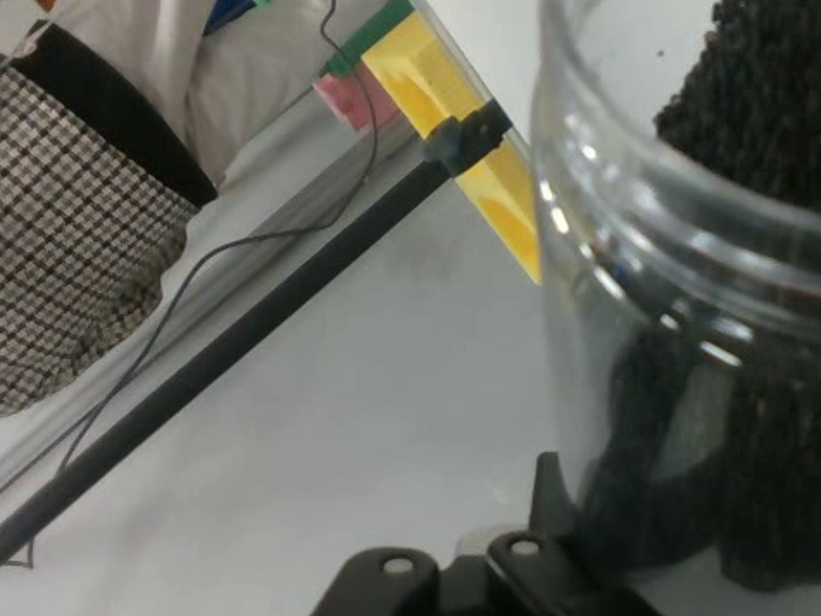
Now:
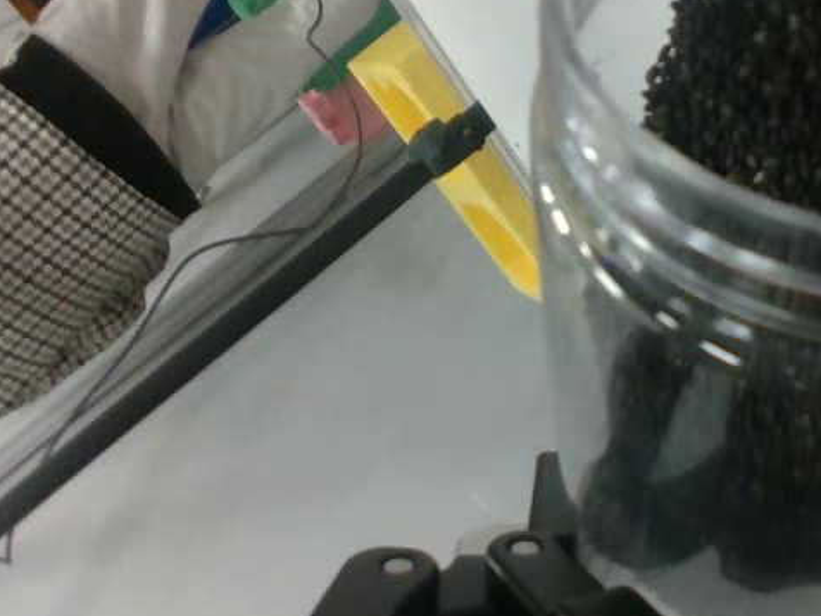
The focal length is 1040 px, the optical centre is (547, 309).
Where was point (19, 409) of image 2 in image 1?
[41, 401]
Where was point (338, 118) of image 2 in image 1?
[353, 103]
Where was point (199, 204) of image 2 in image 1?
[216, 192]
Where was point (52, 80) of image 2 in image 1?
[68, 70]
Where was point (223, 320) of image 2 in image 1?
[239, 324]
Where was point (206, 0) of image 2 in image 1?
out of view
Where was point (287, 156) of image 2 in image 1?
[304, 141]
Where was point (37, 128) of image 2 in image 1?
[57, 117]
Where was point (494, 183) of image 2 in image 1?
[512, 180]
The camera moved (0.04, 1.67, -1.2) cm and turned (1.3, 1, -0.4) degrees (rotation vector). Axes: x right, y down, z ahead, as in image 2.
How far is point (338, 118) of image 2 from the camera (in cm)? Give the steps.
Match in image 1: (353, 103)
Lens distortion: small
Corrected for the turn = (353, 103) rotated by (-1.3, -1, 0.4) degrees = (336, 125)
Shift in y = 125 - 118 = 7 px, too small to triangulate
Depth by eye ~ 210.4 cm
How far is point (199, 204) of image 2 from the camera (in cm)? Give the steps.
Match in image 1: (216, 192)
Lens distortion: small
Corrected for the turn = (216, 192) rotated by (-1.3, -1, 0.4) degrees = (197, 213)
Shift in y = 213 - 204 = 9 px, too small to triangulate
Depth by eye ~ 170.5 cm
